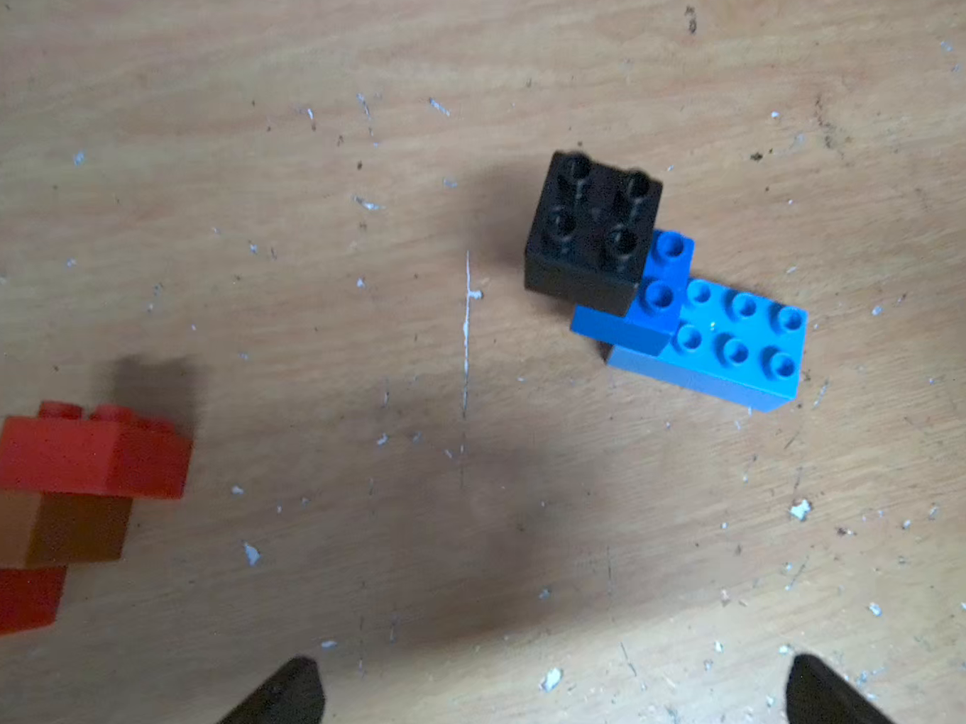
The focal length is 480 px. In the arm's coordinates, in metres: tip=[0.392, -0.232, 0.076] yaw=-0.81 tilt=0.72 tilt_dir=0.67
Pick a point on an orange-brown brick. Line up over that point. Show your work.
Orange-brown brick: at (13, 525)
Where the gripper would land: (526, 623)
Offset right in the picture ~ -0.139 m
Offset up in the picture ~ 0.029 m
Picture right, in the arm's axes = (cos(yaw), sin(yaw)) = (cos(-0.81), sin(-0.81)) = (0.689, -0.724)
Picture up, in the arm's axes = (-sin(yaw), cos(yaw)) = (0.724, 0.689)
Move = offset right * picture right + offset up * picture up = -0.139 * (0.689, -0.724) + 0.029 * (0.724, 0.689) = (-0.075, 0.121) m
Target = tip + move = (0.392, -0.232) + (-0.075, 0.121) = (0.317, -0.111) m
Length of the move = sqrt((-0.075)**2 + 0.121**2) = 0.142 m
Lined up already (within 0.02 m)? 0.142 >= 0.02, so no
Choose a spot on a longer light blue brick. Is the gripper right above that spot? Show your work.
Longer light blue brick: at (737, 348)
Where the gripper would land: (526, 623)
Offset right in the picture ~ 0.068 m
Offset up in the picture ~ 0.083 m
Picture right, in the arm's axes = (cos(yaw), sin(yaw)) = (cos(-0.81), sin(-0.81)) = (0.689, -0.724)
Picture up, in the arm's axes = (-sin(yaw), cos(yaw)) = (0.724, 0.689)
Move = offset right * picture right + offset up * picture up = 0.068 * (0.689, -0.724) + 0.083 * (0.724, 0.689) = (0.107, 0.008) m
Target = tip + move = (0.392, -0.232) + (0.107, 0.008) = (0.499, -0.224) m
Length of the move = sqrt(0.107**2 + 0.008**2) = 0.107 m
Lined up (within 0.02 m)? 0.107 >= 0.02, so no
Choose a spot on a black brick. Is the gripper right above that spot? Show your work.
Black brick: at (595, 227)
Where the gripper would land: (526, 623)
Offset right in the picture ~ 0.015 m
Offset up in the picture ~ 0.099 m
Picture right, in the arm's axes = (cos(yaw), sin(yaw)) = (cos(-0.81), sin(-0.81)) = (0.689, -0.724)
Picture up, in the arm's axes = (-sin(yaw), cos(yaw)) = (0.724, 0.689)
Move = offset right * picture right + offset up * picture up = 0.015 * (0.689, -0.724) + 0.099 * (0.724, 0.689) = (0.082, 0.057) m
Target = tip + move = (0.392, -0.232) + (0.082, 0.057) = (0.474, -0.175) m
Length of the move = sqrt(0.082**2 + 0.057**2) = 0.100 m
Lined up (within 0.02 m)? 0.100 >= 0.02, so no
